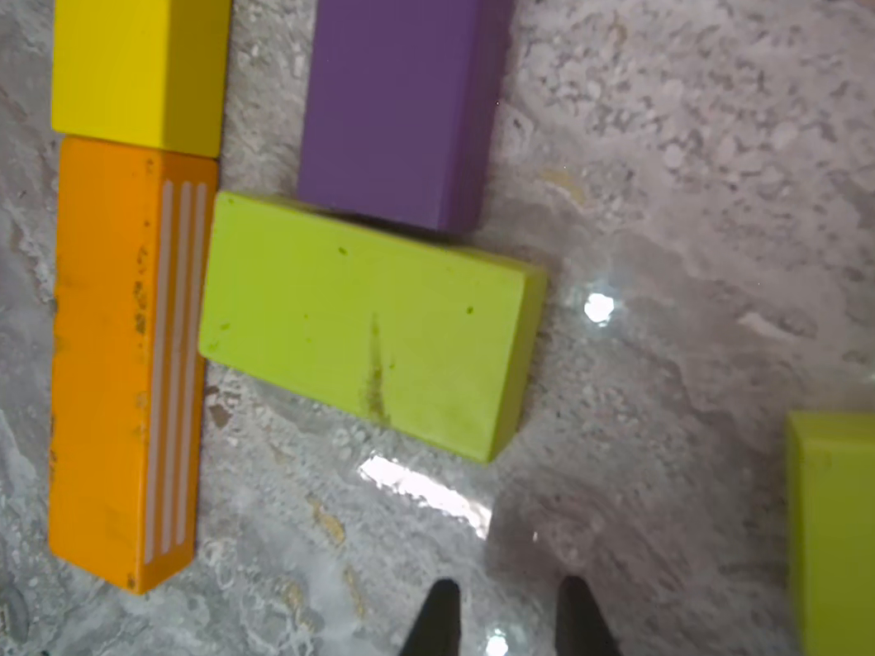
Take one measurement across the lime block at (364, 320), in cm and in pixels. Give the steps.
Real span ≈ 2.9 cm
Edges: (342, 409), (387, 233)
Apparent span = √((387 - 342)² + (409 - 233)²) = 182 px
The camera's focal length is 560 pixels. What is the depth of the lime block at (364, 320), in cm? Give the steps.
Depth = focal length × real span / apparent span = 560 × 2.9 / 182 = 8.9 cm
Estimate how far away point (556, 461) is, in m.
0.100
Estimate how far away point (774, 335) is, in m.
0.087
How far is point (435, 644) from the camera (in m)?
0.078
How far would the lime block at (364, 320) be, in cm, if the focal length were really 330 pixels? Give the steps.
Depth = focal length × real span / apparent span = 330 × 2.9 / 182 = 5.3 cm
